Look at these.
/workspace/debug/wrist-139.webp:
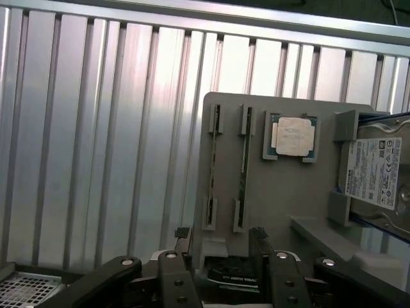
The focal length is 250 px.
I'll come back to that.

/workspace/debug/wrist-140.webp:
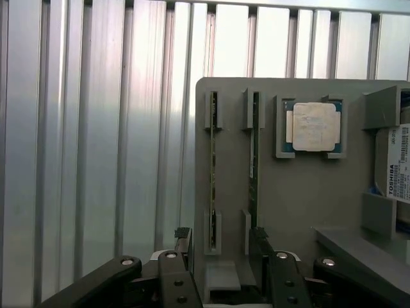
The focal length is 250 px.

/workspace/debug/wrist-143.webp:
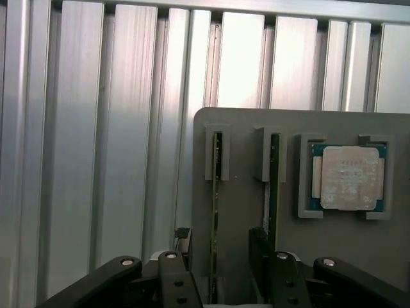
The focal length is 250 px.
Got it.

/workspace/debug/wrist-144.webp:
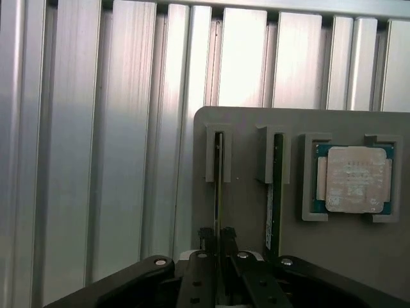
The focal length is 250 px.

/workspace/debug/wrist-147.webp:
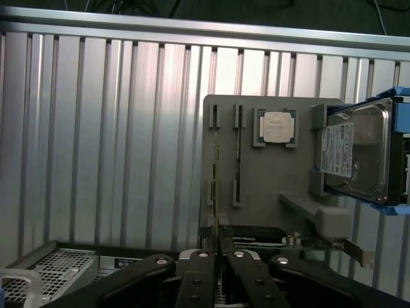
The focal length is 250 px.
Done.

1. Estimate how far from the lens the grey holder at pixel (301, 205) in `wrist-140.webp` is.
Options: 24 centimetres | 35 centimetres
24 centimetres
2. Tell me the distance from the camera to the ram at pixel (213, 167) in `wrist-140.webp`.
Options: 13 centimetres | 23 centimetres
23 centimetres
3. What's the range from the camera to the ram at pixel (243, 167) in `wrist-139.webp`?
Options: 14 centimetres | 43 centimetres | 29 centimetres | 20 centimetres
29 centimetres
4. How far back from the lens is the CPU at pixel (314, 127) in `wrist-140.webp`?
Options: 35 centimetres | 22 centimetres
22 centimetres
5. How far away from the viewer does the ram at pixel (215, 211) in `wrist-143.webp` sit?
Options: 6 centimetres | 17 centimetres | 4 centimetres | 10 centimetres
17 centimetres
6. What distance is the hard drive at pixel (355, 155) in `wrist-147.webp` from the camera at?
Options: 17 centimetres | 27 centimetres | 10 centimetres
27 centimetres
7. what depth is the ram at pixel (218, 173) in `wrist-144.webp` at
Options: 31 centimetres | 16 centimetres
16 centimetres
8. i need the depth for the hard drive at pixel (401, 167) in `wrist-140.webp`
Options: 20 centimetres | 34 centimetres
20 centimetres
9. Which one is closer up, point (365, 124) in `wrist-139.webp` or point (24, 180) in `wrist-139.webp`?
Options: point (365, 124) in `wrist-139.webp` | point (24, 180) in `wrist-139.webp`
point (365, 124) in `wrist-139.webp`
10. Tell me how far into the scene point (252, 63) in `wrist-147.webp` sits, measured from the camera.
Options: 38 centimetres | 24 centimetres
38 centimetres
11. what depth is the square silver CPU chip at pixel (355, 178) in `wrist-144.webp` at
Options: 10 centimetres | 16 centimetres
16 centimetres
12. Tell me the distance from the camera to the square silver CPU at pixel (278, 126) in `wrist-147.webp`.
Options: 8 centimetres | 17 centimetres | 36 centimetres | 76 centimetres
36 centimetres
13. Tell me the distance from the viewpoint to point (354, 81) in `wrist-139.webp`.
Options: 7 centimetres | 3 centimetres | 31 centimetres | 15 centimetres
31 centimetres
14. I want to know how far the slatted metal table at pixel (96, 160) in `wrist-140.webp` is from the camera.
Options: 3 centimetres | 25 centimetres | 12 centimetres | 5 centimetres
25 centimetres
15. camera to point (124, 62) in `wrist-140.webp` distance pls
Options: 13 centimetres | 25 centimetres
25 centimetres
